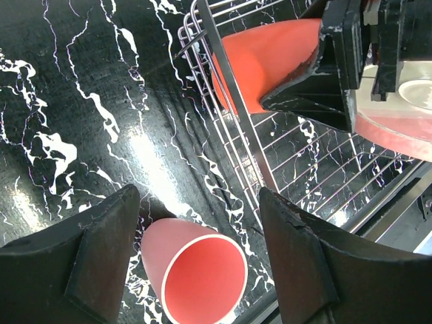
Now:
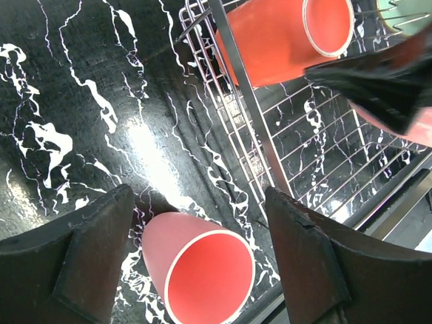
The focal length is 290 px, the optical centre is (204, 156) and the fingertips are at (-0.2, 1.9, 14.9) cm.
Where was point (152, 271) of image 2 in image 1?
[150, 275]
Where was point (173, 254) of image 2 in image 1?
[170, 257]
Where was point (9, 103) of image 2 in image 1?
[19, 115]
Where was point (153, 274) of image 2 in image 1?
[151, 277]
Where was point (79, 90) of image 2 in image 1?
[84, 103]
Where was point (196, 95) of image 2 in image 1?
[194, 107]
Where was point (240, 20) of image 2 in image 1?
[233, 39]
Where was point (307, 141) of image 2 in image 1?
[300, 151]
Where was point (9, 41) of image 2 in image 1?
[20, 58]
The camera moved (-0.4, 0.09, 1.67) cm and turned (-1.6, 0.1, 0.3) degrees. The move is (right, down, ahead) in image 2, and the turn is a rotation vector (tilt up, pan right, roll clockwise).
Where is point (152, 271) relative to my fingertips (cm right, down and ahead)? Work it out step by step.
In image 1: (150, 275)
Lens distortion: small
Corrected for the turn = (150, 275) rotated by (1.6, -0.1, -0.3) degrees = (151, 266)
Parallax in y = 266 − 271 = -5 px, too small to triangulate
Depth ≈ 23.1 cm
Right of the camera ≈ -4.2 cm
Down from the camera ≈ 9.3 cm
Offset = (right, down, depth) − fingertips = (-4.2, 9.3, 23.1) − (-0.2, 1.9, 14.9) = (-4.0, 7.4, 8.2) cm
If I closed now, would that point be between the fingertips? no
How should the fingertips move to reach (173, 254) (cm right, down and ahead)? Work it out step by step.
In image 1: (170, 257)
Lens distortion: small
Corrected for the turn = (170, 257) rotated by (1.6, -0.1, -0.3) degrees = (170, 248)
Parallax in y = 248 − 254 = -6 px, too small to triangulate
Depth ≈ 20.7 cm
Right of the camera = (x − centre x) × depth ÷ focal length = (173 − 204) × 20.7 ÷ 290 = -2.2 cm
Down from the camera = (y − centre y) × depth ÷ focal length = (254 − 156) × 20.7 ÷ 290 = 7.0 cm
Offset = (right, down, depth) − fingertips = (-2.2, 7.0, 20.7) − (-0.2, 1.9, 14.9) = (-2.0, 5.1, 5.8) cm
If I closed now, would that point be between the fingertips? no
